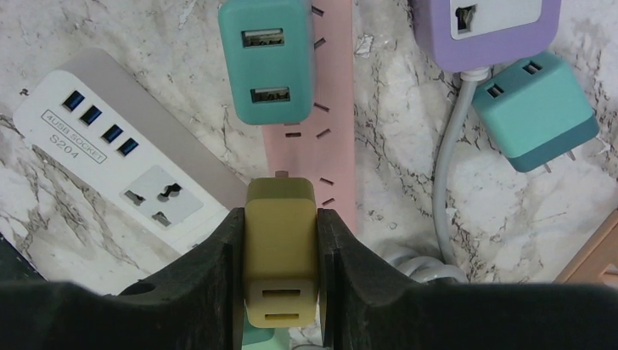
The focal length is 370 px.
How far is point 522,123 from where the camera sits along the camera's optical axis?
0.173 meters

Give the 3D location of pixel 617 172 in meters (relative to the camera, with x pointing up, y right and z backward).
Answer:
(0.001, 0.183, -0.219)

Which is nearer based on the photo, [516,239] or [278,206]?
[278,206]

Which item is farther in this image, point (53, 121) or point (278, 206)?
point (53, 121)

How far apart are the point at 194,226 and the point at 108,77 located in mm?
90

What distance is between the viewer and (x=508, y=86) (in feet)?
0.564

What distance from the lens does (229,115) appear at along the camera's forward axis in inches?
7.97

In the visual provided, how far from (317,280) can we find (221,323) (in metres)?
0.049

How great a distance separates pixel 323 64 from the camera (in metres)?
0.157

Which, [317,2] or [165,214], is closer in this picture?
[317,2]

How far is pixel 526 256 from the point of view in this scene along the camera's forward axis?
0.261 m

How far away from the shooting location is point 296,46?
0.108 metres

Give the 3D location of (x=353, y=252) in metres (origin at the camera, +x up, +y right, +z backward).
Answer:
(-0.020, 0.011, -0.096)

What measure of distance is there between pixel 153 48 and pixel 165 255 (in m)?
0.152

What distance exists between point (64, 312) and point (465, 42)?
0.518ft

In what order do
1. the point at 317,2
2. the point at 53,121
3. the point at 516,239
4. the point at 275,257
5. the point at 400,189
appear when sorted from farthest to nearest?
the point at 516,239 → the point at 400,189 → the point at 53,121 → the point at 317,2 → the point at 275,257

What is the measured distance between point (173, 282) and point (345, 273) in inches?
1.43

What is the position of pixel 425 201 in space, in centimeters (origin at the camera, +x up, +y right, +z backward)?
(-1.7, 7.4, -23.4)

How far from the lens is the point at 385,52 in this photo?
0.181m

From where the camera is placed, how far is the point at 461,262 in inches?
10.44

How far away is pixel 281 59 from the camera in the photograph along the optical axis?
0.110 m

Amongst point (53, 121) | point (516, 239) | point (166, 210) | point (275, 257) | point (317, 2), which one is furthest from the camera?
point (516, 239)

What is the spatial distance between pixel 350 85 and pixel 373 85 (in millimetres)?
33
